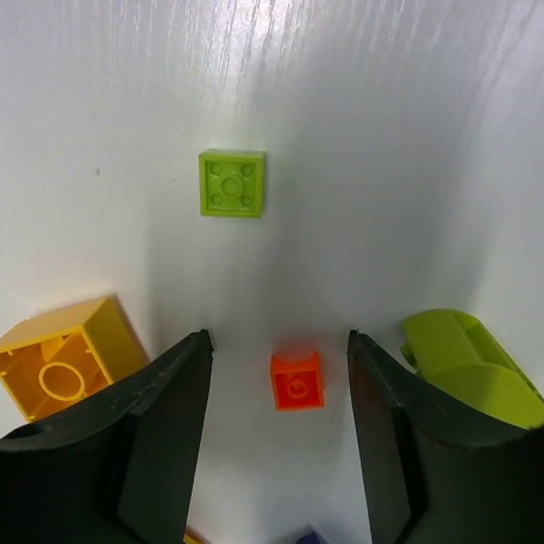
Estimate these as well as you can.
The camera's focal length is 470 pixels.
Would a gripper moving from the yellow lego at (x=64, y=354) to the small red-orange lego at (x=298, y=381) need to go leftward in the frame?
(1) yes
(2) no
2
Viewing this photo upside down, on which side of the yellow lego at (x=64, y=354) does the green lego at (x=231, y=175) appear: left or right?
(1) right
(2) left
2
In a Cartesian frame with y pointing up over the image, would subtracting the y of the yellow lego at (x=64, y=354) from the y of the green lego at (x=231, y=175) give a positive or negative number?
(1) positive
(2) negative
1
